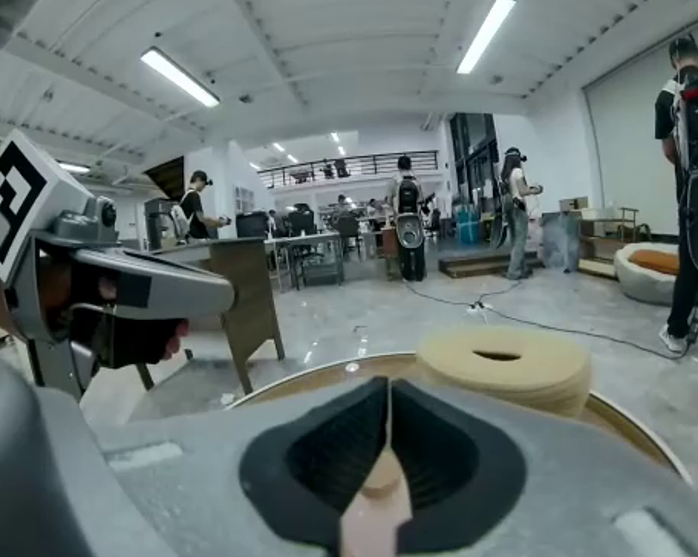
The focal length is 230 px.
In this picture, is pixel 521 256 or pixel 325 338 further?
pixel 521 256

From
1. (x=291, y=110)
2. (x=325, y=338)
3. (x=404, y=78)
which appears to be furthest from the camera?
(x=291, y=110)

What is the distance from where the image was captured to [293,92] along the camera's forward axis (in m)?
2.763

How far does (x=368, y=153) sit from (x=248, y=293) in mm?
5065

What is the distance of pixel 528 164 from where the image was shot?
10.590 feet

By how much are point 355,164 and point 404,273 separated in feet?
11.000

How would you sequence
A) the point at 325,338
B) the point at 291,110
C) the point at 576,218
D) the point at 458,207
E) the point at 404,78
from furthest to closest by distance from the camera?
the point at 458,207 → the point at 291,110 → the point at 404,78 → the point at 576,218 → the point at 325,338

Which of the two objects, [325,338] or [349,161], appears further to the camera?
[349,161]

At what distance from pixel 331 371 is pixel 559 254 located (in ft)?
11.414

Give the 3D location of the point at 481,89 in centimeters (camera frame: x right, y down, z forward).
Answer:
(208.5, -313.4, 270.8)

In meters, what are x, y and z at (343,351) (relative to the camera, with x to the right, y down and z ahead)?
(-0.042, 0.496, 1.553)

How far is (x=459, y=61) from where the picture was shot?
1820mm

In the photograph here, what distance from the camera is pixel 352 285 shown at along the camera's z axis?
348.3cm

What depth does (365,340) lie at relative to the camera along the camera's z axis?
5.466 feet

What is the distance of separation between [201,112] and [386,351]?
4417 mm

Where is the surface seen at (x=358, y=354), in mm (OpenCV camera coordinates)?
(58, 497, 1481)

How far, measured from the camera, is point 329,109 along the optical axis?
3318 millimetres

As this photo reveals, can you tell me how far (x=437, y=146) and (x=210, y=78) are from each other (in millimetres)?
4882

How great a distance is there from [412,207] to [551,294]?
195.2 centimetres

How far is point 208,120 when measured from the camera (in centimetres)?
327.5

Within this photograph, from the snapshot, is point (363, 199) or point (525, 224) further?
point (363, 199)

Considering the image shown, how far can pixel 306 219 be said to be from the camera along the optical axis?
4.408 m

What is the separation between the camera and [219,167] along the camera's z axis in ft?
12.172
